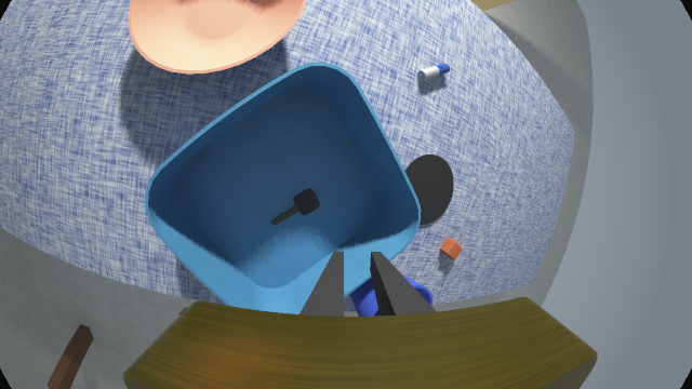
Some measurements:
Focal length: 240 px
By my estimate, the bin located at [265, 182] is 0.236 m from the camera.
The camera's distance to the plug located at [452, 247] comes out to 0.341 m.
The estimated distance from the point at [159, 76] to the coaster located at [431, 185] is 0.354 m.
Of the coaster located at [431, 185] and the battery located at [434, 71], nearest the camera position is the battery.
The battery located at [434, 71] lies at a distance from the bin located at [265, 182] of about 0.244 m.
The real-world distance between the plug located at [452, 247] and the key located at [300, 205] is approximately 0.242 m.
